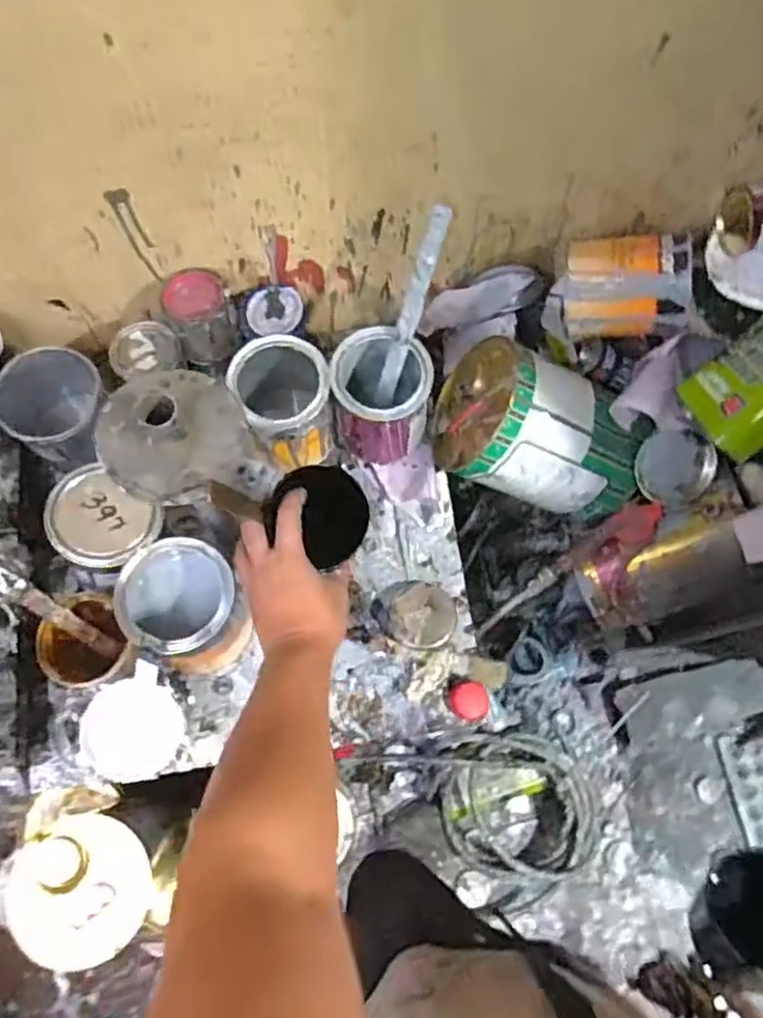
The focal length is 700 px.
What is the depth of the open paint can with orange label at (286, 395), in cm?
78.3
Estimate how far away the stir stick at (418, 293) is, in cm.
70.8
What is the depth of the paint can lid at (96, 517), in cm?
65.9
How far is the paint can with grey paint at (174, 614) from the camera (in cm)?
69.8
